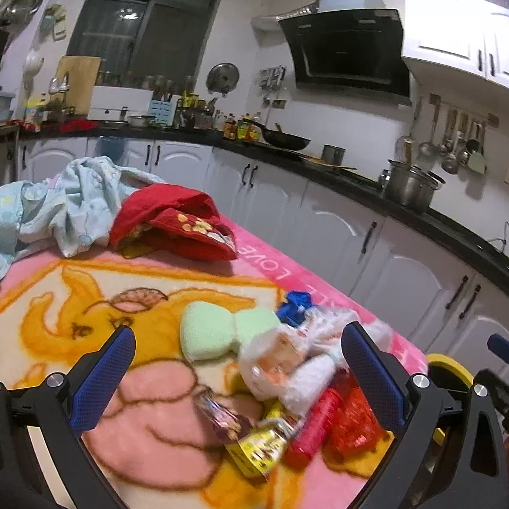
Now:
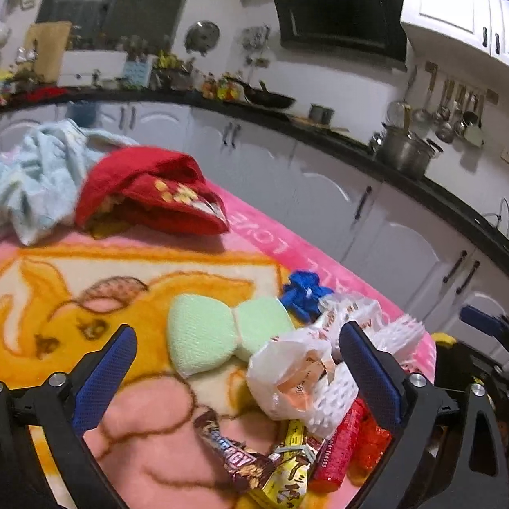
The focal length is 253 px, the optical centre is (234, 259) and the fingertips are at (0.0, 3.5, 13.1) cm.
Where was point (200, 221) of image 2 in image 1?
[213, 249]
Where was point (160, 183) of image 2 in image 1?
[182, 216]
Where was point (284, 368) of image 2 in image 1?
[262, 348]
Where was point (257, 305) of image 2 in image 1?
[254, 313]
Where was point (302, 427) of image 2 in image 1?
[281, 405]
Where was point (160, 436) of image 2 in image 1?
[164, 404]
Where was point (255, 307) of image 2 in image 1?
[253, 315]
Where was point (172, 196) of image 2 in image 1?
[191, 227]
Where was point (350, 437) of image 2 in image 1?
[324, 419]
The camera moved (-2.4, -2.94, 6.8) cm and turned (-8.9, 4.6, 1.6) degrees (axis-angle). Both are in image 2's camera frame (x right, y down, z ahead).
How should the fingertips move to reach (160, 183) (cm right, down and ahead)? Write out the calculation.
Match in image 1: (182, 216)
Lens distortion: small
With the camera's turn undone = (182, 216) rotated by (8.9, -4.6, -1.6) degrees = (156, 175)
Parallax in y = 175 - 183 = -8 px, too small to triangulate
Estimated depth ≈ 31.2 cm
Right of the camera ≈ -9.8 cm
Down from the camera ≈ -10.1 cm
Offset = (right, down, depth) - fingertips = (-9.8, -10.1, 31.2) - (0.0, 3.5, 13.1) = (-9.8, -13.6, 18.1) cm
Is that point where the fingertips would close? no
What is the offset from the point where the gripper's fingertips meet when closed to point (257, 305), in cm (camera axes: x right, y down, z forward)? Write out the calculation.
Match in image 1: (254, 313)
Lens distortion: small
With the camera's turn undone = (254, 313) rotated by (8.9, -4.6, -1.6) degrees = (234, 273)
Parallax in y = 273 - 305 = -32 px
Pixels from centre = 273 - 259 = 14 px
Depth = (focal length · move down - pixels from centre · move ahead) / parallax = (253 · (-2.94) - 14 · 6.8) / (-32) = (-743.82 - 95.2) / (-32) = -839.02 / (-32) = 26.2 cm
Right of the camera = (x - centre x) · depth / focal length = (257 - 234) · 26.2 / 253 = 2.4 cm
Down from the camera = (y - centre y) · depth / focal length = (305 - 259) · 26.2 / 253 = 4.8 cm
Offset = (right, down, depth) - fingertips = (2.4, 4.8, 26.2) - (0.0, 3.5, 13.1) = (2.4, 1.3, 13.1) cm
Is that point where the fingertips would close? no
